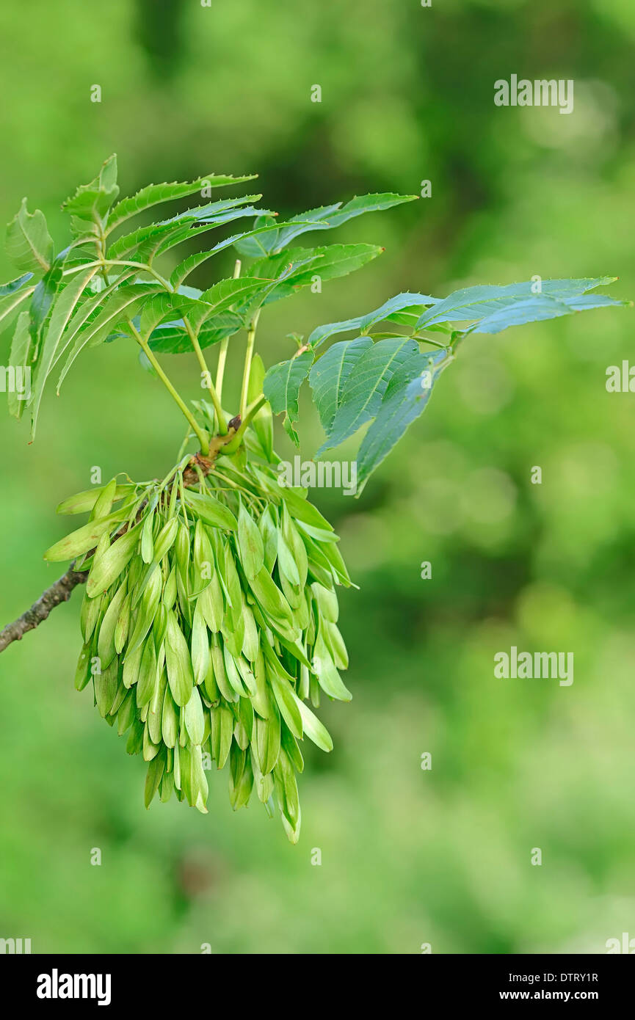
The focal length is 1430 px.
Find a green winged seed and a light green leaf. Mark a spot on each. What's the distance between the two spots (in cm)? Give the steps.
Green winged seed: pixel (178, 662), depth ~ 52.0 cm
Light green leaf: pixel (109, 318), depth ~ 52.3 cm
Gap in the image plane ~ 12.8 cm
Depth gap = 52.3 - 52.0 = 0.3 cm
Distance = sqrt(gap in the image plane**2 + depth gap**2) = sqrt(12.8**2 + 0.3**2) = 12.8 cm
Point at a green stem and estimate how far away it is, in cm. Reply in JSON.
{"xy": [225, 345], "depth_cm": 57.0}
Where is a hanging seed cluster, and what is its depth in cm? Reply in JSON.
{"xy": [211, 630], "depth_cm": 52.6}
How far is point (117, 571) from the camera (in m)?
0.534
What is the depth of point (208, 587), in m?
0.522
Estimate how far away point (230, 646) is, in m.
0.519
